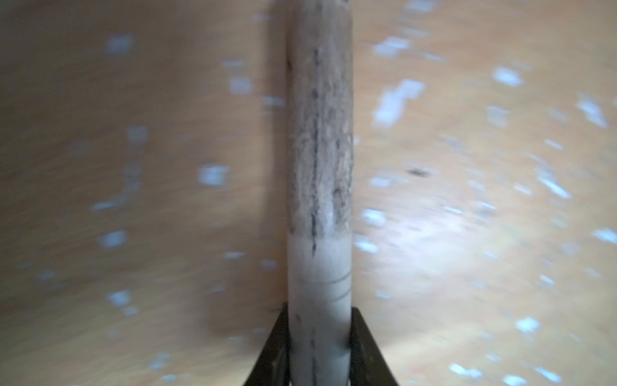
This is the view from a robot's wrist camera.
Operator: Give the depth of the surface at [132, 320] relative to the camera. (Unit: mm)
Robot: It's 97 mm away.
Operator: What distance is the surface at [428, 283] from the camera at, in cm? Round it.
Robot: About 10 cm from the camera.
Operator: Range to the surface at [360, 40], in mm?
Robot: I'd say 79 mm.
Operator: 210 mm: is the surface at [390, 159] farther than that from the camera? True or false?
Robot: false
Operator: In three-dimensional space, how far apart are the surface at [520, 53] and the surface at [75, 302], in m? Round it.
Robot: Close to 0.21 m.
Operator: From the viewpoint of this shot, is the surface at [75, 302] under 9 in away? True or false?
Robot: true
